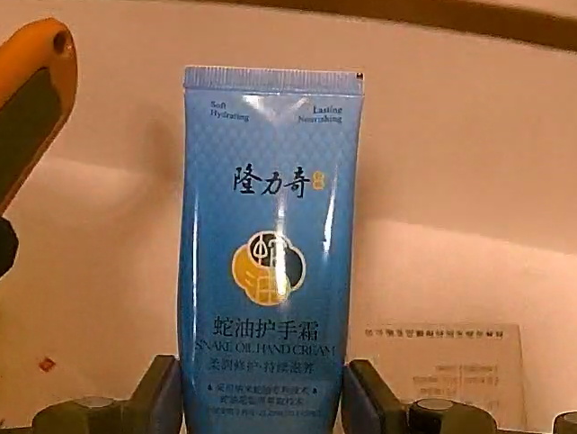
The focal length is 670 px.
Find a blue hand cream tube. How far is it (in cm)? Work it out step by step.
Location: (271, 140)
Endpoints: (179, 306), (348, 310)
Size in pixels = sqrt((348 - 179)^2 + (310 - 306)^2) = 169 px
Real size: about 3.6 cm
Distance = focal length * real size / size in pixels = 670 * 3.6 / 169 = 14.3 cm
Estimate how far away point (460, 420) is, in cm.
8.9
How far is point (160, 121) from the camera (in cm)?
28.7
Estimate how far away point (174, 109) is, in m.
0.28
